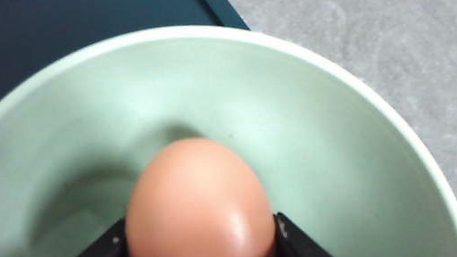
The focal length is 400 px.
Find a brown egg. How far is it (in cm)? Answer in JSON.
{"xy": [199, 225], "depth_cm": 9.8}
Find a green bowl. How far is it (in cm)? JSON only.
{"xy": [40, 176], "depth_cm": 12.1}
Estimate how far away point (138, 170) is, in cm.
15.5
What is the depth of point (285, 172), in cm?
14.9
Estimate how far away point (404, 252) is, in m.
0.122
